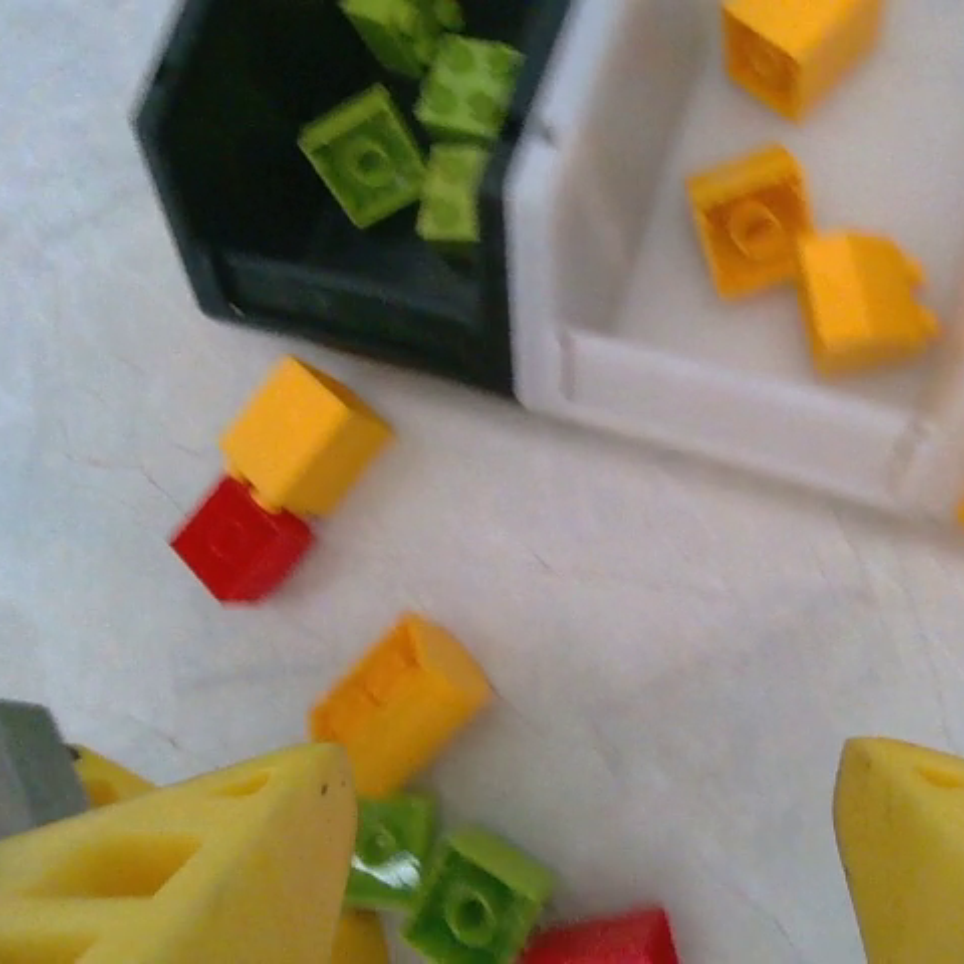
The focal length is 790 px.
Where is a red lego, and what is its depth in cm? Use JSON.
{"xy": [242, 547], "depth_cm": 25.6}
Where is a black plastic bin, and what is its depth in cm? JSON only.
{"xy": [252, 69], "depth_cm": 25.4}
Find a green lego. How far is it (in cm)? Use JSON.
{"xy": [362, 151], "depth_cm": 26.6}
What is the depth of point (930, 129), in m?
0.24
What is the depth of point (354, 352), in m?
0.25
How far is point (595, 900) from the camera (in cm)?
23.1
